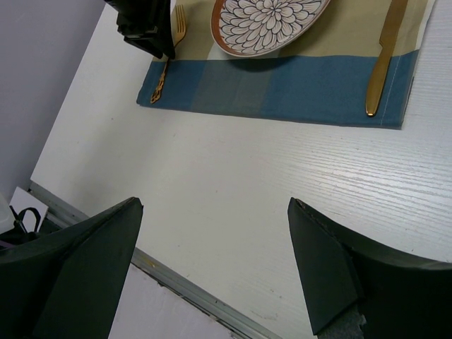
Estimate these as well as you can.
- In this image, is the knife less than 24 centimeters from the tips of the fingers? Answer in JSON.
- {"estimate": false}
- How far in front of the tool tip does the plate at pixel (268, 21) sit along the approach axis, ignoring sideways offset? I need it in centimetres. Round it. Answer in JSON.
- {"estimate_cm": 39}
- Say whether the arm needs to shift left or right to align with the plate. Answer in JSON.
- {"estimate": "right"}
